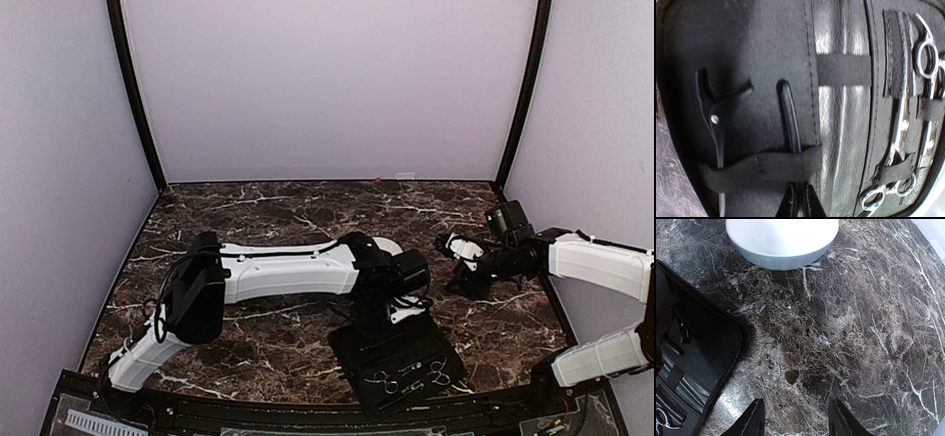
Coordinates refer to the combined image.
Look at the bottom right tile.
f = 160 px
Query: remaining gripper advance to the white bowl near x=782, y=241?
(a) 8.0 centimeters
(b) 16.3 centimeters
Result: a
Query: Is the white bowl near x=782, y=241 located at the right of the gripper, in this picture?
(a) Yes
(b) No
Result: b
